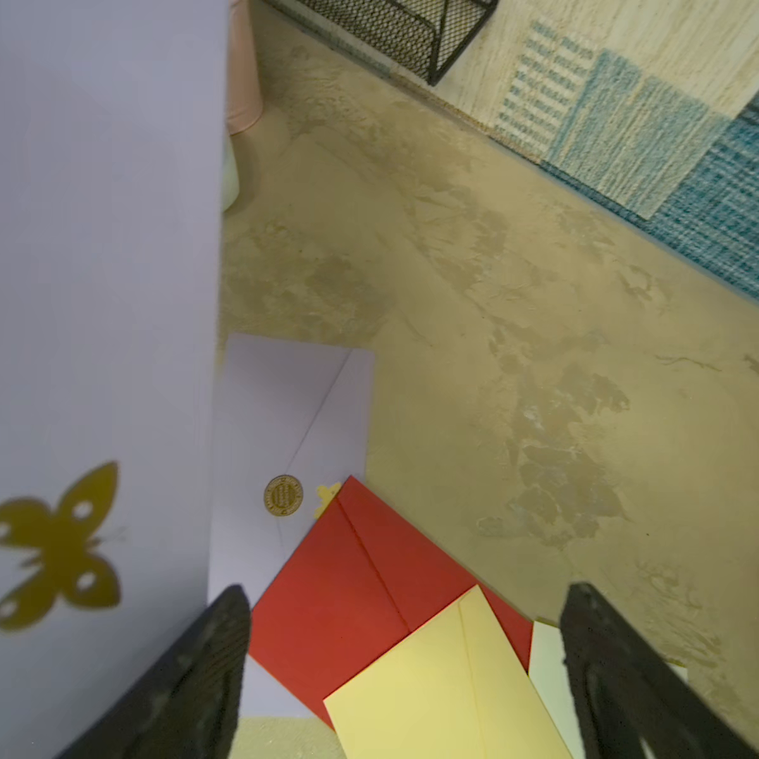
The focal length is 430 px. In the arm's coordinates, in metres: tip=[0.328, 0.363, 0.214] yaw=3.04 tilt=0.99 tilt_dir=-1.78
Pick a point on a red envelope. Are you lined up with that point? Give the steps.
Red envelope: at (367, 578)
Spot straight below the gripper: (354, 631)
Offset right in the image ≈ 0.006 m
Offset up in the image ≈ 0.028 m
Image right, in the arm's axes = (cos(yaw), sin(yaw)) = (cos(3.04), sin(3.04)) = (-0.995, 0.101)
Image up, in the arm's axes = (-sin(yaw), cos(yaw)) = (-0.101, -0.995)
Move = offset right * image right + offset up * image up = 0.006 * (-0.995, 0.101) + 0.028 * (-0.101, -0.995) = (-0.009, -0.027) m
Goal = tip + move = (0.328, 0.363) + (-0.009, -0.027) = (0.319, 0.336) m
Distance to move = sqrt((-0.009)^2 + (-0.027)^2) = 0.028 m
Lined up (within 0.02 m)? 0.028 >= 0.02, so no
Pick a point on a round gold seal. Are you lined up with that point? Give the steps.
Round gold seal: at (283, 494)
Spot straight below the gripper: (354, 631)
Offset right in the image ≈ -0.053 m
Offset up in the image ≈ 0.073 m
Image right, in the arm's axes = (cos(yaw), sin(yaw)) = (cos(3.04), sin(3.04)) = (-0.995, 0.101)
Image up, in the arm's axes = (-sin(yaw), cos(yaw)) = (-0.101, -0.995)
Move = offset right * image right + offset up * image up = -0.053 * (-0.995, 0.101) + 0.073 * (-0.101, -0.995) = (0.045, -0.078) m
Goal = tip + move = (0.328, 0.363) + (0.045, -0.078) = (0.373, 0.285) m
Distance to move = sqrt(0.045^2 + (-0.078)^2) = 0.090 m
Lined up (within 0.02 m)? 0.090 >= 0.02, so no
